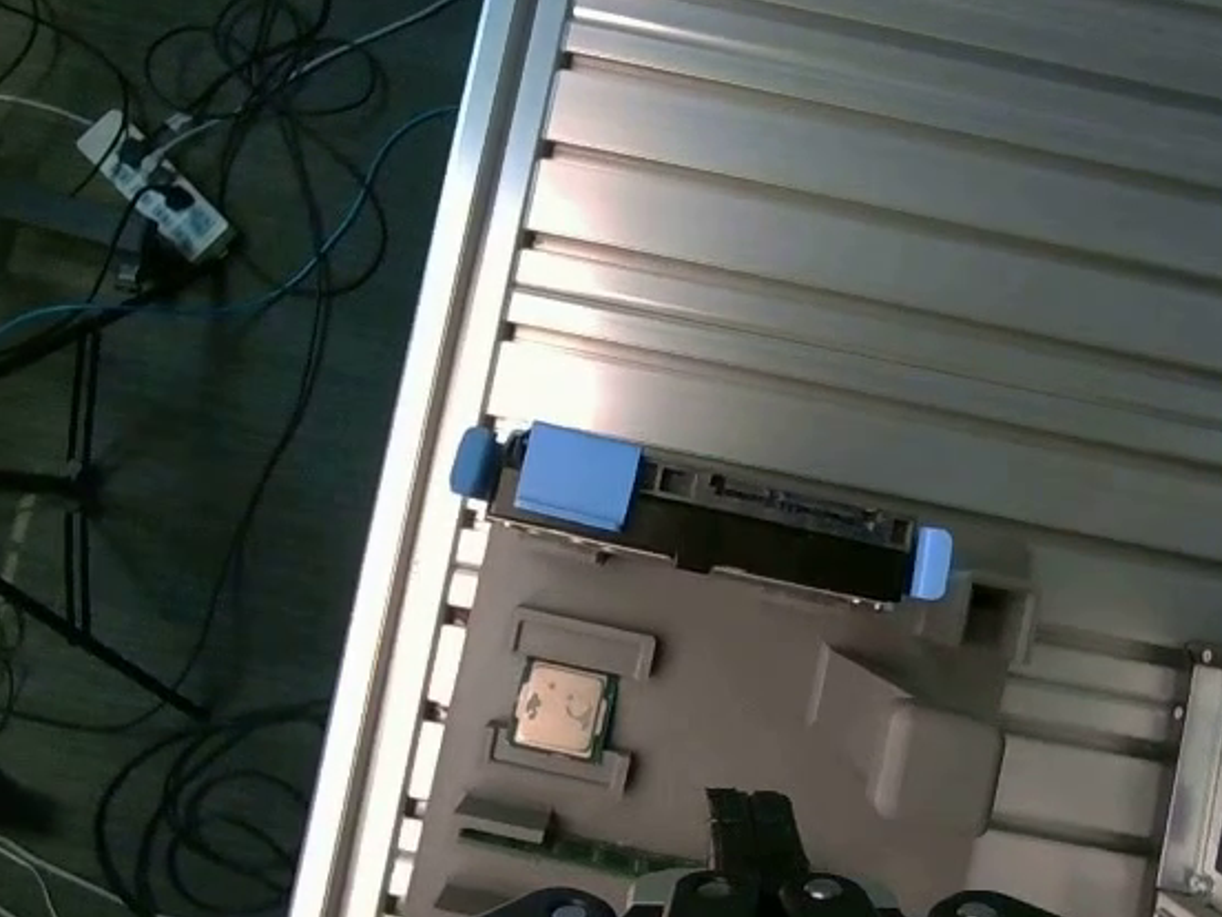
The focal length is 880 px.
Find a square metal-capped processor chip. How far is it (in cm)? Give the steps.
Pixel: (563, 703)
Edges: (517, 700), (608, 719)
Apparent span = √((608 − 517)² + (719 − 700)²) = 93 px
True span ≈ 3.6 cm
Depth = focal length × true span / apparent span = 880 × 3.6 / 93 = 34.1 cm
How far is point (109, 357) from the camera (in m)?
1.18
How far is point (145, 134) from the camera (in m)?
1.18
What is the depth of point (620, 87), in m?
0.37
